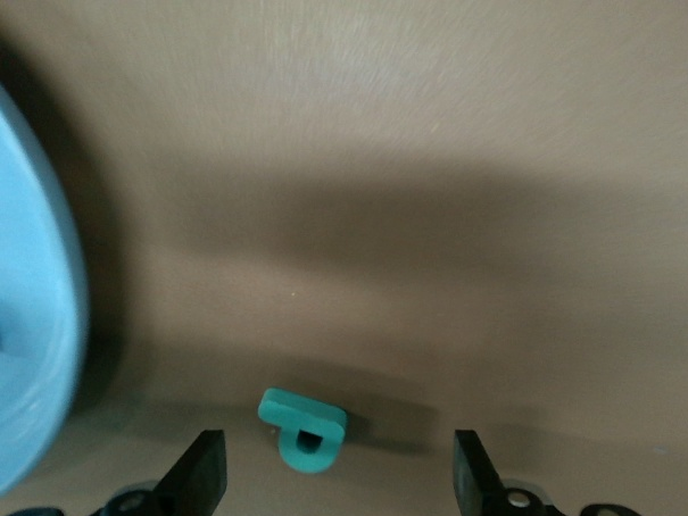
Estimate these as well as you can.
Operator: how much sideways and how much vertical for the gripper to target the blue plate at (43, 300)
Robot: 9.2 centimetres left and 5.7 centimetres up in the gripper frame.
